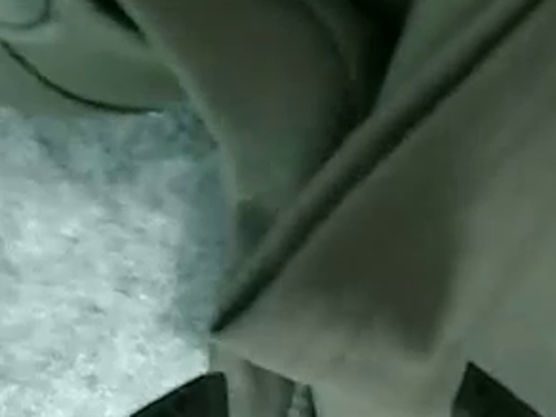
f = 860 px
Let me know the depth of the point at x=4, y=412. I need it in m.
0.161 meters
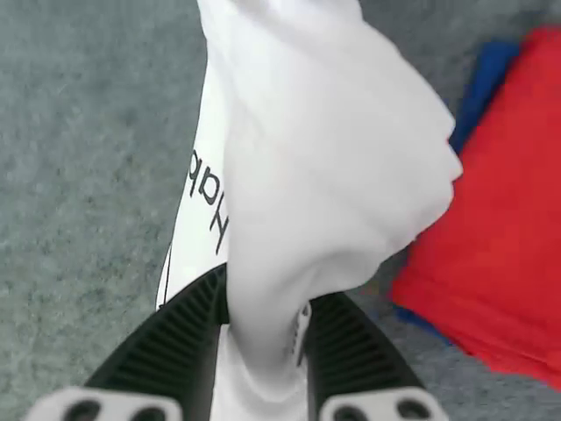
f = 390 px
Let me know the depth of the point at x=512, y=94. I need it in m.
0.201 meters
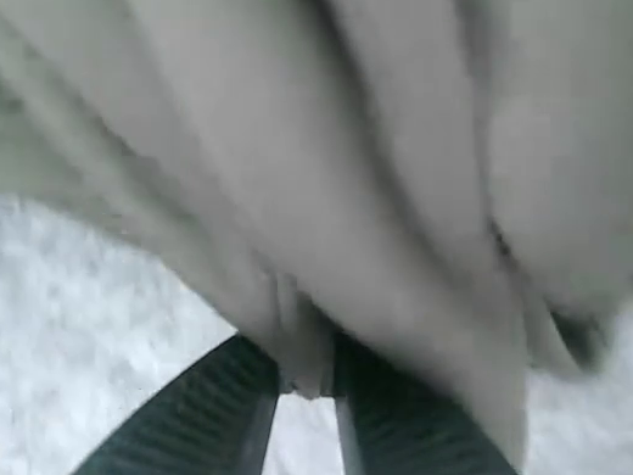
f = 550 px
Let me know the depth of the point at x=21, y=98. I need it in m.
0.109 meters
